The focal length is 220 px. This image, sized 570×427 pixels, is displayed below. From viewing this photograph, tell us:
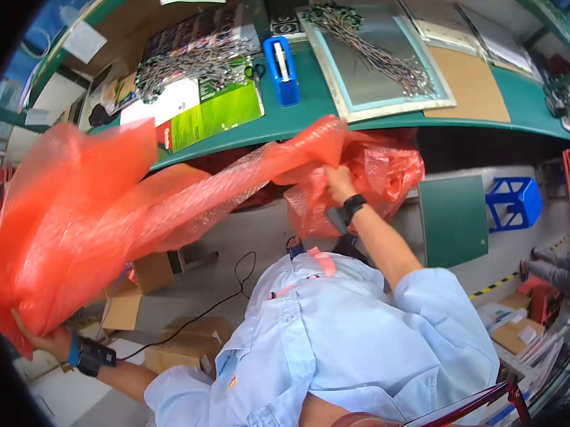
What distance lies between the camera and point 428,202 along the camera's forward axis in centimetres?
76.1

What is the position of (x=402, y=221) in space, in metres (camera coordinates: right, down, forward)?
(0.769, 0.055, 1.295)

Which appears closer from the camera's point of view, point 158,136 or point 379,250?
point 379,250

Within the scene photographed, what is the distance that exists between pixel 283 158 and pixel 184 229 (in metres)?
0.258

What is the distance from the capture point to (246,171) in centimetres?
36.4

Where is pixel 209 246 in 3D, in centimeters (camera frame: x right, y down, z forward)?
(-46.7, 19.9, 128.7)

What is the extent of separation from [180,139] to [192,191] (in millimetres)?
416

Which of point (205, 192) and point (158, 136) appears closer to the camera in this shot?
point (205, 192)

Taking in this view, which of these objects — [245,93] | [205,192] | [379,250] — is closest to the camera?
[205,192]

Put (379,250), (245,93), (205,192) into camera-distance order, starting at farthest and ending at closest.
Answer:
(245,93) → (379,250) → (205,192)

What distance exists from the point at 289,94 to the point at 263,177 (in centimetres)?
27.3

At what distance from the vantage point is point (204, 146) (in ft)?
1.990

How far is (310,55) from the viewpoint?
565 millimetres

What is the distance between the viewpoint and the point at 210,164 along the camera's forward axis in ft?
2.823

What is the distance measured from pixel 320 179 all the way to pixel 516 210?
1793mm

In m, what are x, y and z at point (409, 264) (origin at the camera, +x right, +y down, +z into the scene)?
(0.220, 0.093, 0.339)

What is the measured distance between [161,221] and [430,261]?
0.991m

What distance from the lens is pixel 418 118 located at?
524 mm

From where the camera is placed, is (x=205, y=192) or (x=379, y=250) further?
(x=379, y=250)

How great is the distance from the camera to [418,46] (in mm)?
488

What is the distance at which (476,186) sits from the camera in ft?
2.393

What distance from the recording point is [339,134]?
0.455m

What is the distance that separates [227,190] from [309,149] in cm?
21.4
